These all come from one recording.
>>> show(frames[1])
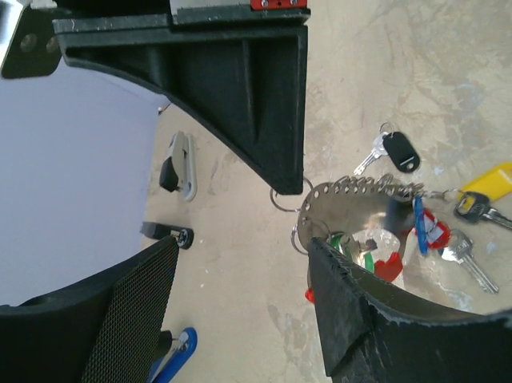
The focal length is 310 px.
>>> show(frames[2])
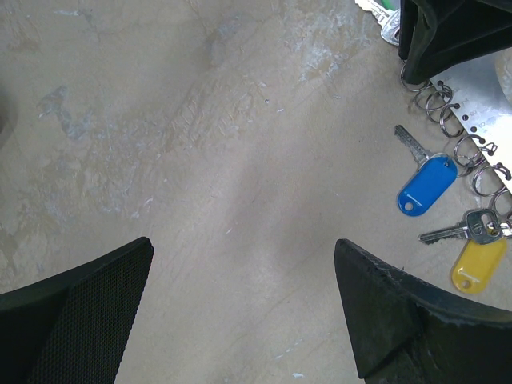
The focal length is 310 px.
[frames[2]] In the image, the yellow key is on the right.
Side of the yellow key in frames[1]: right.
